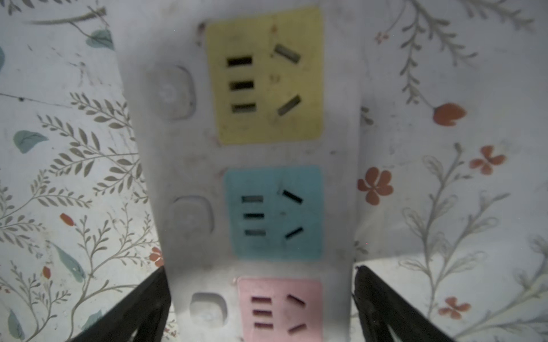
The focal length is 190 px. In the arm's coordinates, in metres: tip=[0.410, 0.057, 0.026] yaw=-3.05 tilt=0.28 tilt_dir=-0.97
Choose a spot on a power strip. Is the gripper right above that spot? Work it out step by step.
Power strip: pixel (240, 74)
Going straight down, the gripper lands at: (262, 276)
Gap right in the picture ≈ -0.003 m
Gap up in the picture ≈ 0.083 m
Picture right, in the arm's axes = (cos(yaw), sin(yaw)) = (cos(-3.05), sin(-3.05)) = (-0.996, -0.091)
Picture up, in the arm's axes = (-sin(yaw), cos(yaw)) = (0.091, -0.996)
Move = gap right × picture right + gap up × picture up = -0.003 × (-0.996, -0.091) + 0.083 × (0.091, -0.996) = (0.011, -0.082) m
Goal = tip + move = (0.410, 0.057) + (0.011, -0.082) = (0.421, -0.025) m
Distance to move = √(0.011² + (-0.082)²) = 0.083 m
Lined up (within 0.02 m)? 0.083 ≥ 0.02, so no
